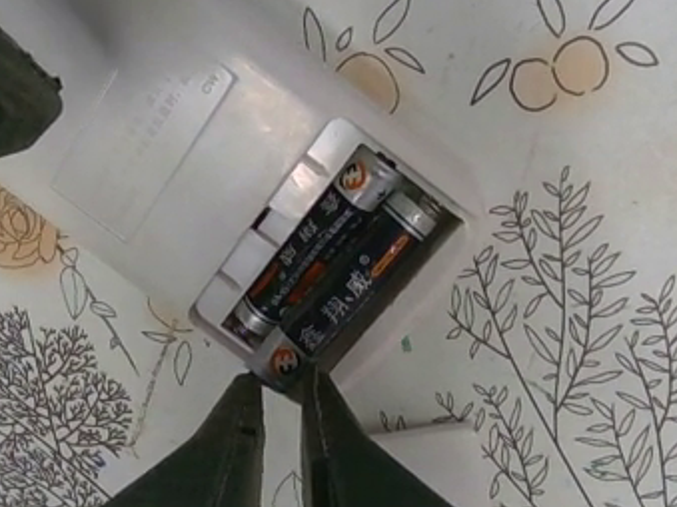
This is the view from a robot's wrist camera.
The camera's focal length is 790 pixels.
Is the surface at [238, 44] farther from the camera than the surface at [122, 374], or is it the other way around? the surface at [122, 374]
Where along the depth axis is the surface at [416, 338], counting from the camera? 6.2 inches
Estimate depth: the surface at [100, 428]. 7.1 inches
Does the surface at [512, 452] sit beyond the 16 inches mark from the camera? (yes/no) no
